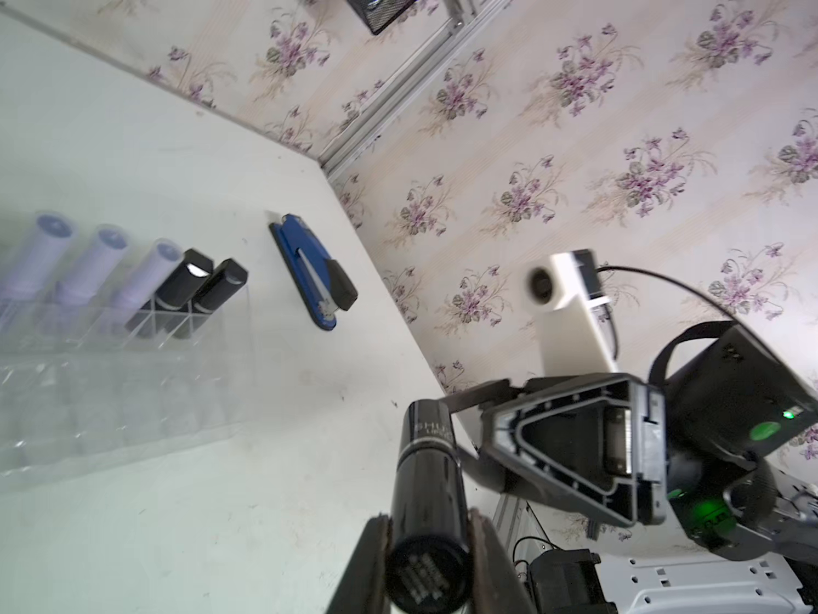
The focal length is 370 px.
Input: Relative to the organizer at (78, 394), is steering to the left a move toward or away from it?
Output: toward
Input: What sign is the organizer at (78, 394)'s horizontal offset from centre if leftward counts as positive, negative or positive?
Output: positive
